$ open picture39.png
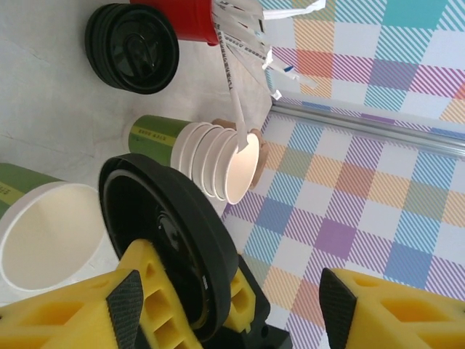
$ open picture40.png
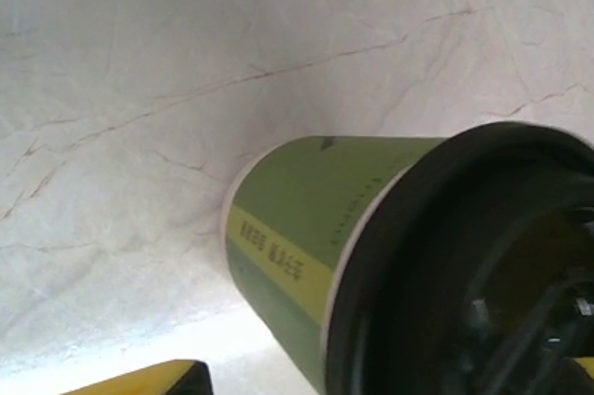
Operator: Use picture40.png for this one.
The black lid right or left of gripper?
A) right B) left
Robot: A)
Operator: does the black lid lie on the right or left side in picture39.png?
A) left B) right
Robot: A)
